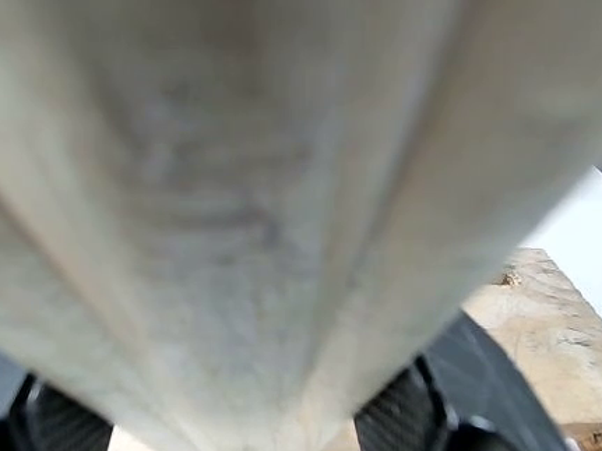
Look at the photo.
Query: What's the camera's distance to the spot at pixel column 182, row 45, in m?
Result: 0.034
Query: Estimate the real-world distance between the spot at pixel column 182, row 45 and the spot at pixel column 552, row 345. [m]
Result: 0.191
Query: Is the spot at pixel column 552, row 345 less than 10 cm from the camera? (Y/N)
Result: N.
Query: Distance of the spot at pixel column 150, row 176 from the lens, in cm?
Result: 4.0
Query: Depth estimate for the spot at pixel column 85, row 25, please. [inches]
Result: 1.3
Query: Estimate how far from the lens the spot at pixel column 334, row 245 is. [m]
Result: 0.048
